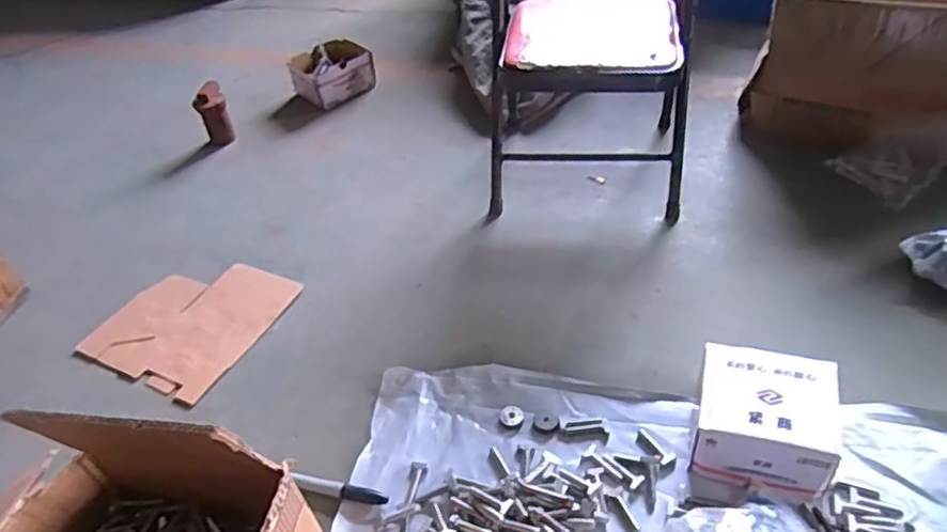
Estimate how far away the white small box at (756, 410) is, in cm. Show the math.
Opposite edges: (697, 414), (842, 433)
Actual size: about 16.9 cm
Apparent size = sqrt((842 - 697)^2 + (433 - 414)^2) = 146 px
Focal length: about 670 px
Distance = focal length * actual size / apparent size = 670 * 16.9 / 146 = 77.6 cm
